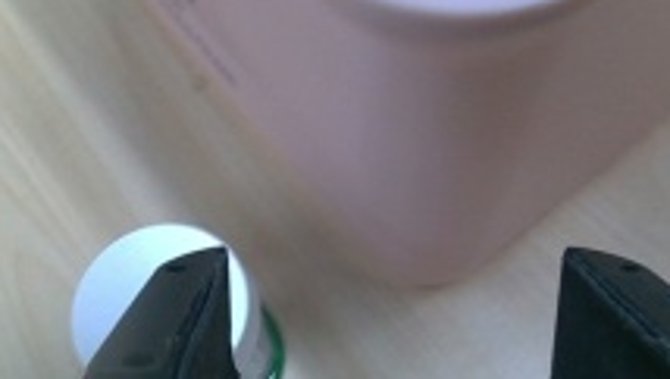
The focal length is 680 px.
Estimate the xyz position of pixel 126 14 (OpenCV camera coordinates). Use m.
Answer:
(-0.076, -0.063, 0.255)

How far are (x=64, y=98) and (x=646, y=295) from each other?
0.691ft

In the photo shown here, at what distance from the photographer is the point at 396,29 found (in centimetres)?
9.3

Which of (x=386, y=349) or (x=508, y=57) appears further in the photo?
(x=386, y=349)

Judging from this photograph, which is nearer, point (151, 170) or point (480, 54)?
point (480, 54)

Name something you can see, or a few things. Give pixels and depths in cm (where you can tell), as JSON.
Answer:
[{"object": "box wall", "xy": [424, 117], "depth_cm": 11.3}, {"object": "bottle", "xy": [111, 299]}]

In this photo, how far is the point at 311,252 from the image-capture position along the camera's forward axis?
209 millimetres

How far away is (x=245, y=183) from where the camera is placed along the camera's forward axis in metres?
0.221

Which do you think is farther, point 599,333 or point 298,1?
point 298,1

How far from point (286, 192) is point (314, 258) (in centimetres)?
2.4

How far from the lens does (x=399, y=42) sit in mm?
95

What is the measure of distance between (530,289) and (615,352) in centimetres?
11.8

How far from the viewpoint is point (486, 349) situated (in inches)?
7.53

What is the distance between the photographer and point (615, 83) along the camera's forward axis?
0.136 meters

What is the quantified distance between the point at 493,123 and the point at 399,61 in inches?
0.95

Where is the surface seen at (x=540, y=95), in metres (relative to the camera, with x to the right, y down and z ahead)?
(0.034, -0.015, 0.113)

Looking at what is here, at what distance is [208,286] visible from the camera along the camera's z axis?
0.091m

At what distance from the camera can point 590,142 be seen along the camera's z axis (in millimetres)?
165
